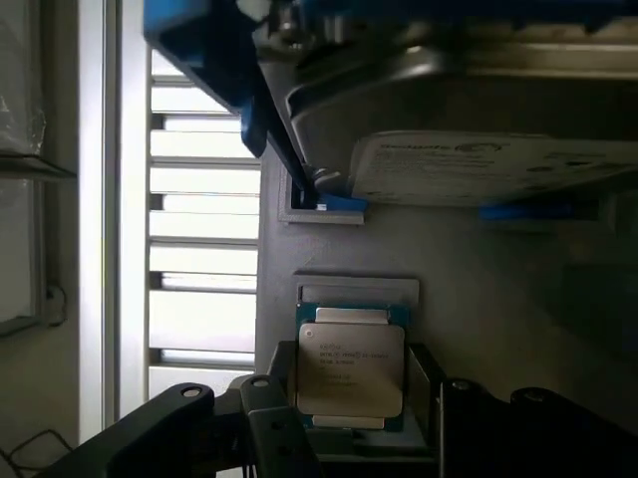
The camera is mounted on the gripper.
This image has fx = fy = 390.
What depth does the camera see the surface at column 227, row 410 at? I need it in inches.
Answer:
3.8 in.
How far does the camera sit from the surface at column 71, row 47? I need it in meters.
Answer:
0.998 m.
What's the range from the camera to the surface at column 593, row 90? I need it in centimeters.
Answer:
4.5 cm.
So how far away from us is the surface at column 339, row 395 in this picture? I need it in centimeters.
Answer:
14.2 cm.
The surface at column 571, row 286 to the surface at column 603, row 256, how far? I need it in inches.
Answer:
0.9 in.
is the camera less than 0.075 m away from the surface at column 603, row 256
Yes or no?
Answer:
No.
